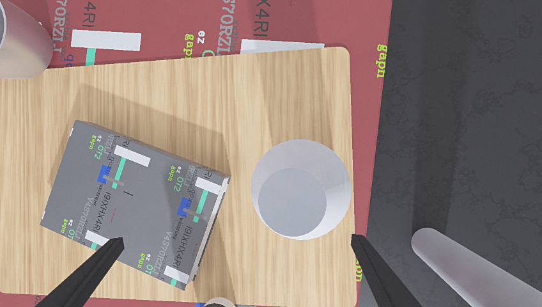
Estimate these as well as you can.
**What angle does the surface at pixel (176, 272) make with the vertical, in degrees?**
90 deg.

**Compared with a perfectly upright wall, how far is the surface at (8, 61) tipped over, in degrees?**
2 deg.

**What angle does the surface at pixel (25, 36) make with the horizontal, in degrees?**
86 deg.

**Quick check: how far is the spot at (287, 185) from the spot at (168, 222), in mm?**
232 mm.

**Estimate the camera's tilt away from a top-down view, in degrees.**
9 deg.

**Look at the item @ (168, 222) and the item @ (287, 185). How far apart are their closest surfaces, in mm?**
52 mm.

